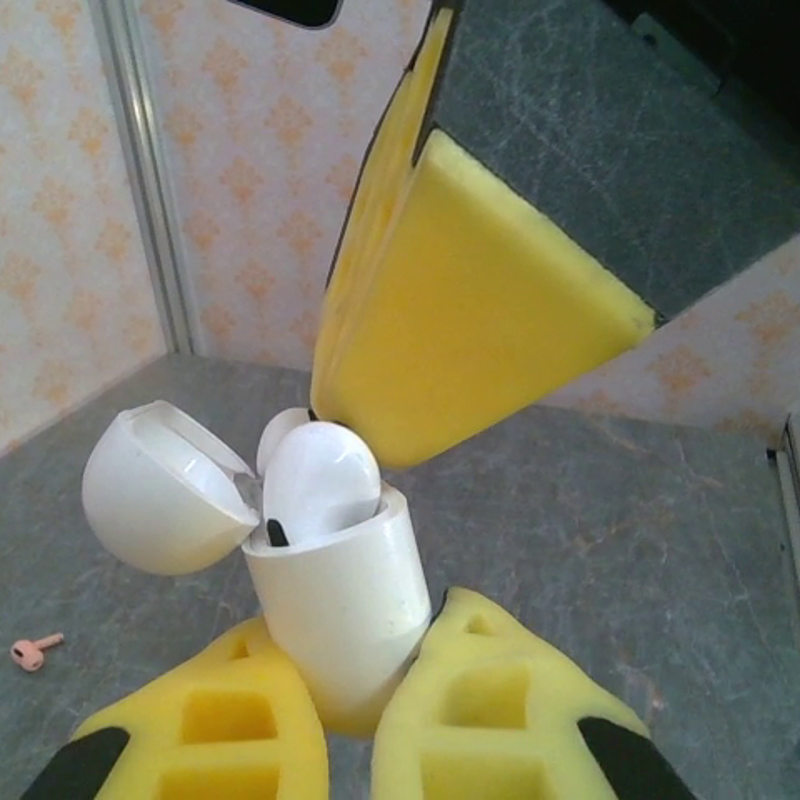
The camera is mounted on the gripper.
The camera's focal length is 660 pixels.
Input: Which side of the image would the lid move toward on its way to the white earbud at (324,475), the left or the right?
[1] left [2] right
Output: 2
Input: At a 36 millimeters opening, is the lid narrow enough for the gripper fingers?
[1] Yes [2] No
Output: 1
